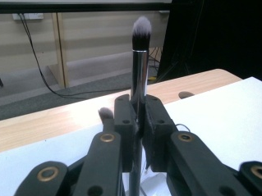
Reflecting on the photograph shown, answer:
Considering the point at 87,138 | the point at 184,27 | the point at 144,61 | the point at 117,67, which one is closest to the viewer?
the point at 144,61

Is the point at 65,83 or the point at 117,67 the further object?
the point at 117,67

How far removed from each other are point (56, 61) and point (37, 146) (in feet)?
3.902

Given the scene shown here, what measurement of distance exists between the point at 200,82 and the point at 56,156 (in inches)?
17.57

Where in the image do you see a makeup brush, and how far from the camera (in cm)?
(139,77), 8.8 cm

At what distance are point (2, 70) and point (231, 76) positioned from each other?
1302mm

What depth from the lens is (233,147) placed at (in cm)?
32.7

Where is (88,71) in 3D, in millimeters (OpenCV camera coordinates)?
(-432, -273, 1773)

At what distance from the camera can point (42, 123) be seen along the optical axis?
0.337 m

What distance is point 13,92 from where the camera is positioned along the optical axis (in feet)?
4.556

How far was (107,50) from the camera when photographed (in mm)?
1537

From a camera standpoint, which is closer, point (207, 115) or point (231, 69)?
point (207, 115)

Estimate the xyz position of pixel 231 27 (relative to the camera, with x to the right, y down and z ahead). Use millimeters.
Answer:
(605, -428, 1115)

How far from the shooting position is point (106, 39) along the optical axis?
4.802 feet

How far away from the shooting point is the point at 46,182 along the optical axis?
0.050 m

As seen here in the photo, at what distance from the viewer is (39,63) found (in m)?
1.251

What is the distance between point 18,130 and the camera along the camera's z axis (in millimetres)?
317

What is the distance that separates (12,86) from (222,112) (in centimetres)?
160.5
